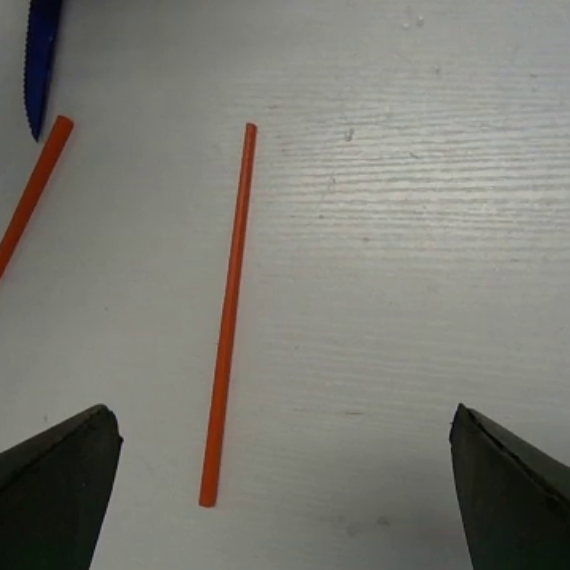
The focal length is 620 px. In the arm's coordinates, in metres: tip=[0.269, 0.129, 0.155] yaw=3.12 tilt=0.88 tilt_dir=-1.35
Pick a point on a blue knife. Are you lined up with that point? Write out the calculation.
Blue knife: at (43, 61)
Where the gripper would land if it went straight down: (383, 378)
Offset right in the image ≈ -0.179 m
Offset up in the image ≈ 0.159 m
Image right, in the arm's axes = (cos(yaw), sin(yaw)) = (cos(3.12), sin(3.12)) = (-1.000, 0.022)
Image up, in the arm's axes = (-sin(yaw), cos(yaw)) = (-0.022, -1.000)
Move = offset right · image right + offset up · image up = -0.179 · (-1.000, 0.022) + 0.159 · (-0.022, -1.000) = (0.176, -0.163) m
New position = tip + move = (0.269, 0.129) + (0.176, -0.163) = (0.445, -0.034) m
Length of the move = √(0.176² + (-0.163)²) = 0.240 m
Lined up (within 0.02 m)? 0.240 ≥ 0.02, so no
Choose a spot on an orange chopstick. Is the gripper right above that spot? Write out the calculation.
Orange chopstick: at (61, 129)
Where the gripper would land if it went straight down: (383, 378)
Offset right in the image ≈ -0.171 m
Offset up in the image ≈ 0.124 m
Image right, in the arm's axes = (cos(yaw), sin(yaw)) = (cos(3.12), sin(3.12)) = (-1.000, 0.022)
Image up, in the arm's axes = (-sin(yaw), cos(yaw)) = (-0.022, -1.000)
Move = offset right · image right + offset up · image up = -0.171 · (-1.000, 0.022) + 0.124 · (-0.022, -1.000) = (0.168, -0.128) m
New position = tip + move = (0.269, 0.129) + (0.168, -0.128) = (0.437, 0.001) m
Length of the move = √(0.168² + (-0.128)²) = 0.211 m
Lined up (within 0.02 m)? 0.211 ≥ 0.02, so no
